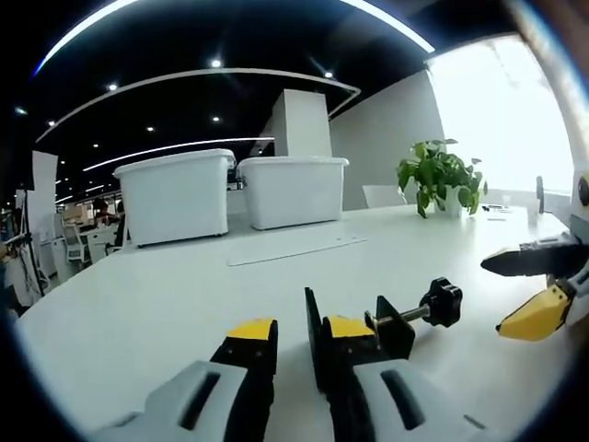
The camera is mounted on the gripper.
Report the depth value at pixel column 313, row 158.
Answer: About 645 mm.
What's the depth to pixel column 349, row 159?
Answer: About 3782 mm.
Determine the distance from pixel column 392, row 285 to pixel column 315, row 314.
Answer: About 144 mm.
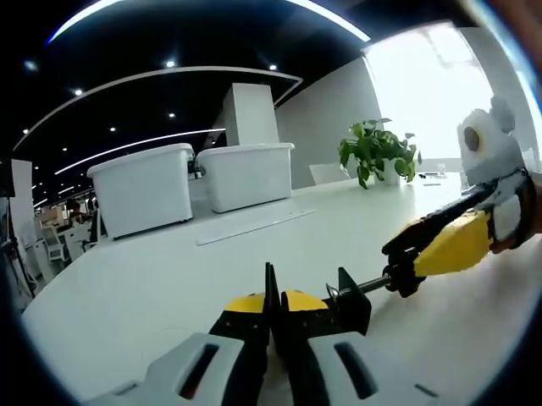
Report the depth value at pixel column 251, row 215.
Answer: About 551 mm.
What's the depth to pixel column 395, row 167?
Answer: About 611 mm.
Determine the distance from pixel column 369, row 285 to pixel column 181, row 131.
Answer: About 5398 mm.
